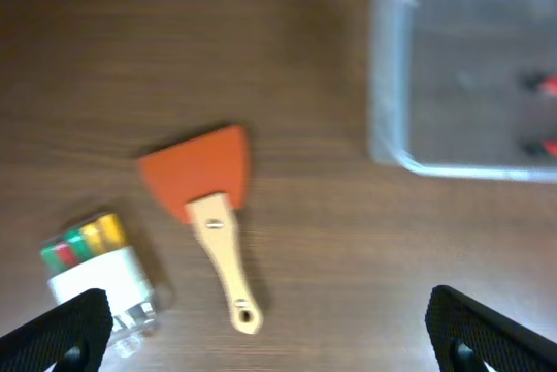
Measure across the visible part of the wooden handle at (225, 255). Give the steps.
Actual size ~ 12.8 cm
Endpoints: (205, 198), (254, 333)
Size in the image = sqrt((254 - 205)**2 + (333 - 198)**2) = 144 px
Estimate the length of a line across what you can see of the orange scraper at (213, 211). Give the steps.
Actual size ~ 18.1 cm
Endpoints: (188, 141), (256, 332)
Size in the image = sqrt((256 - 188)**2 + (332 - 141)**2) = 203 px
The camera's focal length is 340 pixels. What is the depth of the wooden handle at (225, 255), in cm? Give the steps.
Distance from the camera = focal length * actual size / size in the image = 340 * 12.8 / 144 = 30.2 cm
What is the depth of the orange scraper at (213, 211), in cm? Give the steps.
Distance from the camera = focal length * actual size / size in the image = 340 * 18.1 / 203 = 30.3 cm
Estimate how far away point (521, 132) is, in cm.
30.7
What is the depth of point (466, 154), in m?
0.309
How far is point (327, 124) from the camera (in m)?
0.312
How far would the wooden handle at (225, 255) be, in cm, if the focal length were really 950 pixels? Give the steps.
Distance from the camera = focal length * actual size / size in the image = 950 * 12.8 / 144 = 84.4 cm
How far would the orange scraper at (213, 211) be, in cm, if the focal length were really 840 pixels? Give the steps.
Distance from the camera = focal length * actual size / size in the image = 840 * 18.1 / 203 = 74.9 cm
